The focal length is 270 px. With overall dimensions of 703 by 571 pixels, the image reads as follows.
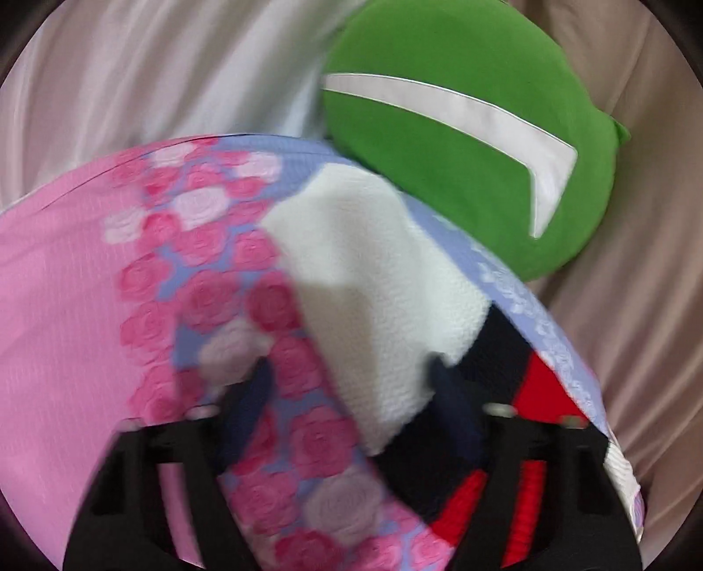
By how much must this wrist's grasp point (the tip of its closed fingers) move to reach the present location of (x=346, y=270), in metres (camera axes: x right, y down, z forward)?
(-0.002, -0.045, 0.008)

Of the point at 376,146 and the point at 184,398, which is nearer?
the point at 184,398

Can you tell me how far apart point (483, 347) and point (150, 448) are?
0.523 ft

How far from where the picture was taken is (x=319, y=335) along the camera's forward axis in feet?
0.42

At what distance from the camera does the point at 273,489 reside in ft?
0.28

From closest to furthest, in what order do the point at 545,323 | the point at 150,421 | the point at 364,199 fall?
the point at 150,421 < the point at 364,199 < the point at 545,323

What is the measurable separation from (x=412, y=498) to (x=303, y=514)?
0.158 feet

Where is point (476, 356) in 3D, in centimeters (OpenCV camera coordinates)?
(6.8, 3.6, 13.3)

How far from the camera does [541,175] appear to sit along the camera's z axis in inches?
7.09

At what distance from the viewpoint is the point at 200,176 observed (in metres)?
0.16

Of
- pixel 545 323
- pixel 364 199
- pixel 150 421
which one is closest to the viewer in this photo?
pixel 150 421

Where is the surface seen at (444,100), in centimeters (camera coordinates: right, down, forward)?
(7.9, -16.2, 18.0)

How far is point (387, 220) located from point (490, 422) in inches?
4.62

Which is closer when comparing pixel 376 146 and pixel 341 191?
pixel 341 191

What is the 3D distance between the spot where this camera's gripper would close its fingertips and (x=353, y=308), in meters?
0.03

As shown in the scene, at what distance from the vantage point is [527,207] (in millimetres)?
202

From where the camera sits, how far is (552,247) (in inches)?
8.78

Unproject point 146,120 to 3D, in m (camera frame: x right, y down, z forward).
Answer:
(-0.186, -0.155, 0.157)

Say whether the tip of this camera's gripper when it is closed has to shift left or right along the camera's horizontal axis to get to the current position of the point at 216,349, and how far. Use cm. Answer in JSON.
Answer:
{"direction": "left", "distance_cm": 6.0}

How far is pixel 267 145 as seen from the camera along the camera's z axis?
0.20m

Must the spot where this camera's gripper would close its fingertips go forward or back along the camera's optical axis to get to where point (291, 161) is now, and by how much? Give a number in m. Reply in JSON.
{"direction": "forward", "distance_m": 0.066}

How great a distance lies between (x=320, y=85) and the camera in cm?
22.2

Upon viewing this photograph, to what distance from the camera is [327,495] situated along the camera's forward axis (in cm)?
9.0

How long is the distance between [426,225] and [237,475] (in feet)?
0.64

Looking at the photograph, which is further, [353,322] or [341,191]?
[341,191]

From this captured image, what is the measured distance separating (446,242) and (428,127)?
10.8 cm

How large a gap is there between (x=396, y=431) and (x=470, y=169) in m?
0.21
